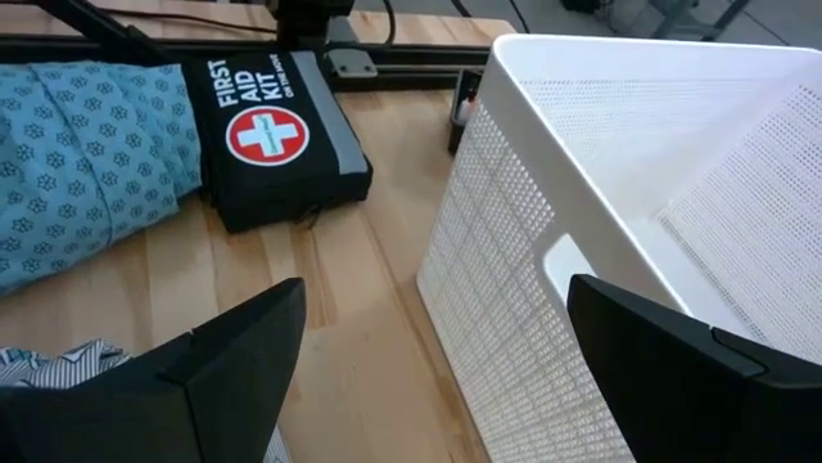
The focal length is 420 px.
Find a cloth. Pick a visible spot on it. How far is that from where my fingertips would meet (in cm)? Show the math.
Where the fingertips would meet: at (449, 300), depth: about 10.9 cm
Cloth: at (100, 140), depth: about 26.7 cm
Forward = object depth - fingertip depth = 26.7 - 10.9 = 15.8 cm
Right of the fingertips: about -20.9 cm
Down from the fingertips: about -7.5 cm
Straight-line distance = sqrt(forward^2 + right^2 + down^2) = sqrt(15.8^2 + (-20.9)^2 + (-7.5)^2) = 27.3 cm
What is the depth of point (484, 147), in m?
0.22
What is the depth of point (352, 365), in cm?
31.4
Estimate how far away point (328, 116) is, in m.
0.38
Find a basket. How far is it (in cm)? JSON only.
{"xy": [637, 171], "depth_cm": 39.4}
